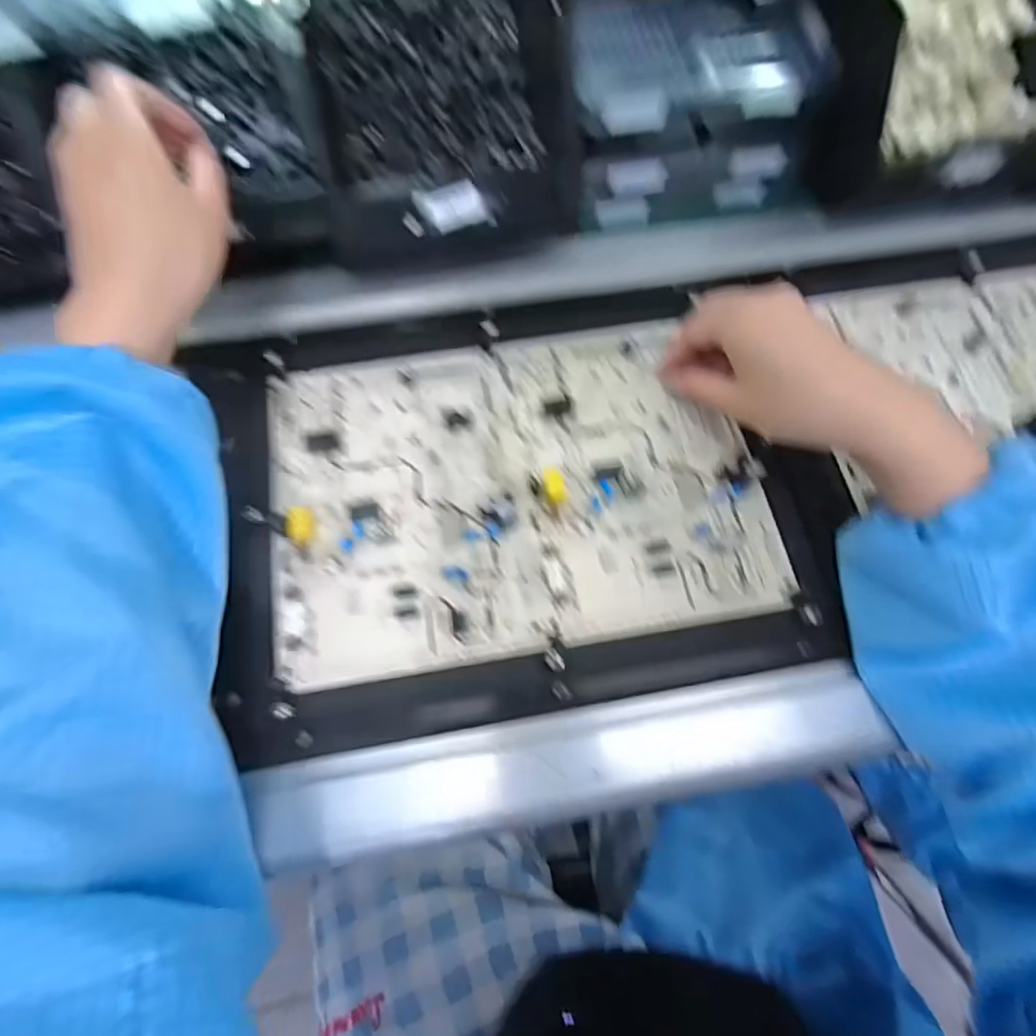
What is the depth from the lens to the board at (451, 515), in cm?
34.4
